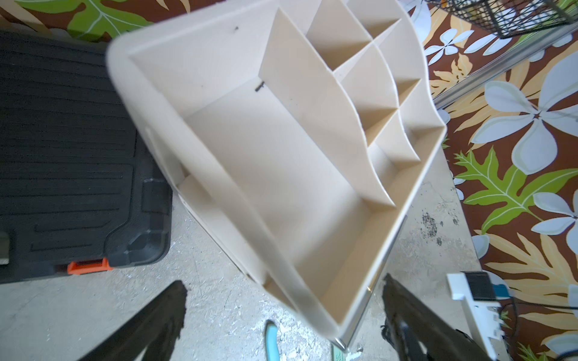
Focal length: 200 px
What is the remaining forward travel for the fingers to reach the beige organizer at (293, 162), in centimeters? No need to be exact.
8 cm
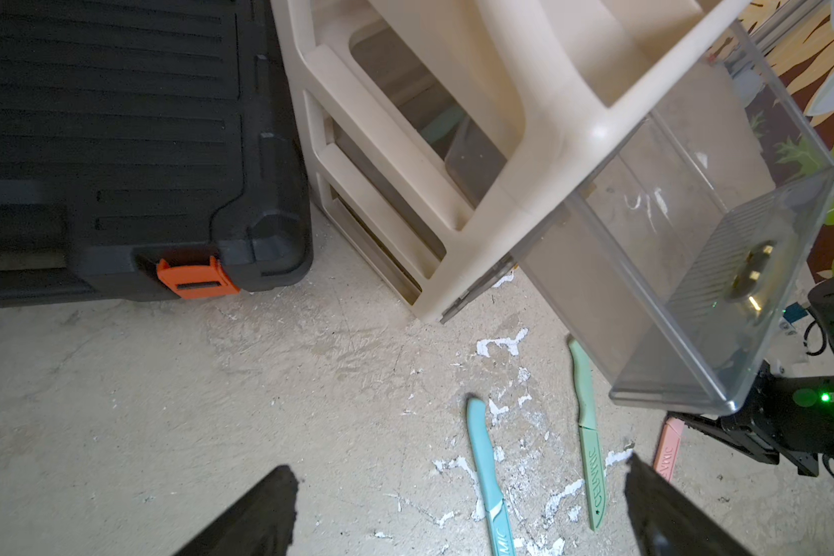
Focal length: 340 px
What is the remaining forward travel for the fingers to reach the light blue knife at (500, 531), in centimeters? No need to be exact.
11 cm
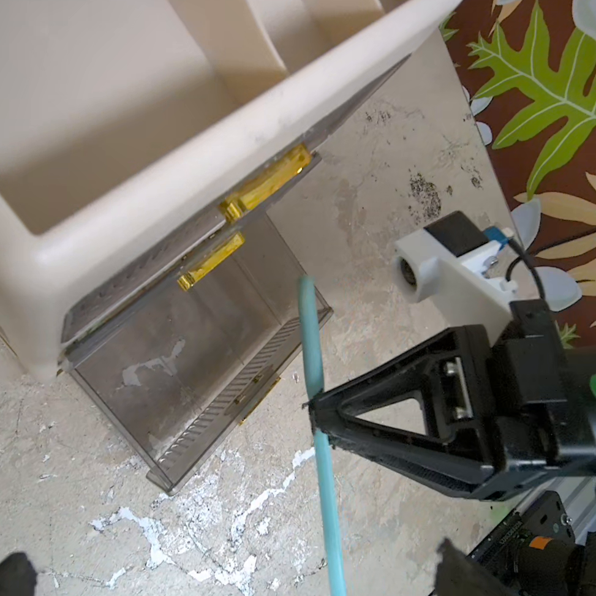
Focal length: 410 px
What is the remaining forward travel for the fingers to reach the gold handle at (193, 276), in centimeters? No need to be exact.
15 cm
